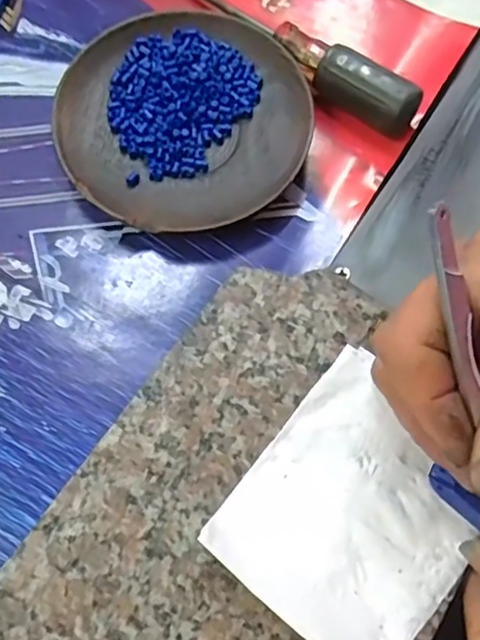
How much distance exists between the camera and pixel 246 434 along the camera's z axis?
0.716 ft

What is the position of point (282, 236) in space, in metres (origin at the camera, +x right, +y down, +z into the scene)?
(0.019, -0.037, 0.271)

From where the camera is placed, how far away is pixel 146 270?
0.872 ft

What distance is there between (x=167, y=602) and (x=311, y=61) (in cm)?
24.2

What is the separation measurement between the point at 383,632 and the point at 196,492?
0.08 m

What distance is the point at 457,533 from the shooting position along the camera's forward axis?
20.7 cm

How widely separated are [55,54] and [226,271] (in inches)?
5.80

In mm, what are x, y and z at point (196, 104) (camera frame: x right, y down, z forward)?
(-20, -100, 283)

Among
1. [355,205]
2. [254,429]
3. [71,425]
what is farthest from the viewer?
[355,205]

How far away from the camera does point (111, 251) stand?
268 mm

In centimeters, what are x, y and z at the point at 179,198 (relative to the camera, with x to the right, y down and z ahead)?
(-2.7, -5.4, 27.0)

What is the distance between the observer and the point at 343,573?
20.1 centimetres

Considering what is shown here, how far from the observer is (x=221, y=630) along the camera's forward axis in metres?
0.20

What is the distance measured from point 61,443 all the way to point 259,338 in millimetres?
90

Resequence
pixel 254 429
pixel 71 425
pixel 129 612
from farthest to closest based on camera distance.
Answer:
pixel 71 425, pixel 254 429, pixel 129 612

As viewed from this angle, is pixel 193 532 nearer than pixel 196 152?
Yes

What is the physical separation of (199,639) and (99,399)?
99 mm

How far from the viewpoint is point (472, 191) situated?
273 mm

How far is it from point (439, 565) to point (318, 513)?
4.5 cm

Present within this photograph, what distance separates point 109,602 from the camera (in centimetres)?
19.7

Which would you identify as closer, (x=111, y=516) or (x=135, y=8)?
(x=111, y=516)

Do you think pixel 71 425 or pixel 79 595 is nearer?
pixel 79 595

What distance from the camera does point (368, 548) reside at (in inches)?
8.08
